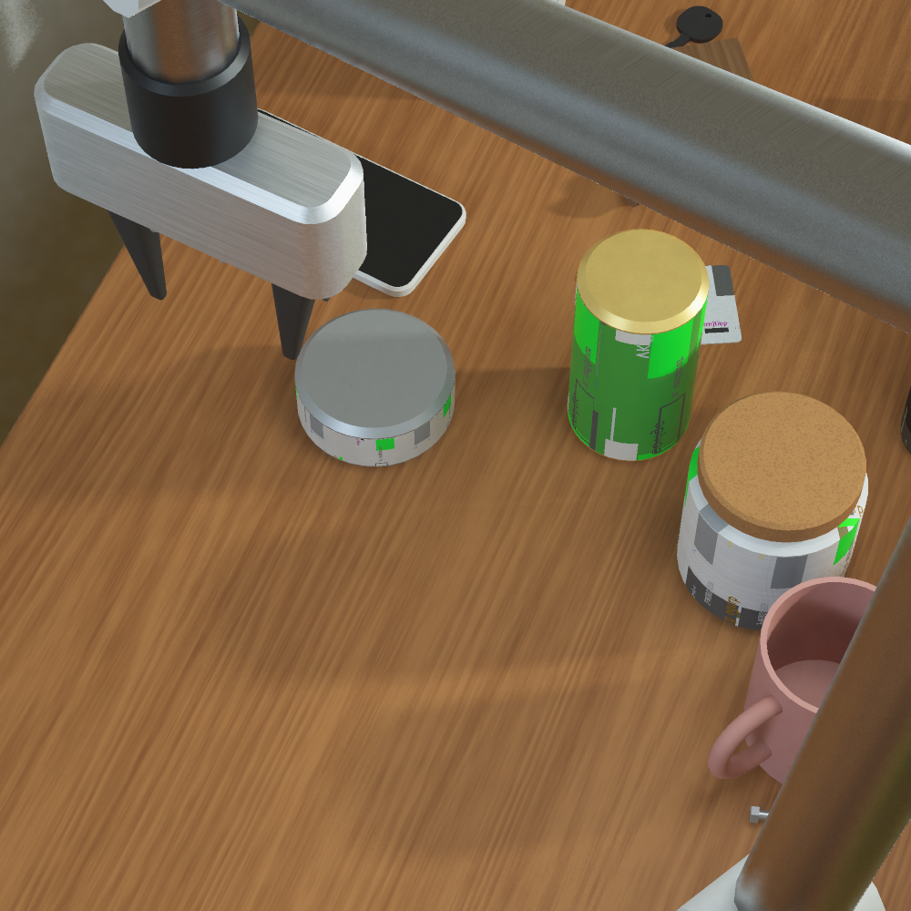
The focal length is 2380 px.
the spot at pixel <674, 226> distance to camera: 1360 mm
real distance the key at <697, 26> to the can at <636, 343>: 338 mm
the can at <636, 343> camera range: 1178 mm
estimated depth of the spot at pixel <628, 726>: 1183 mm
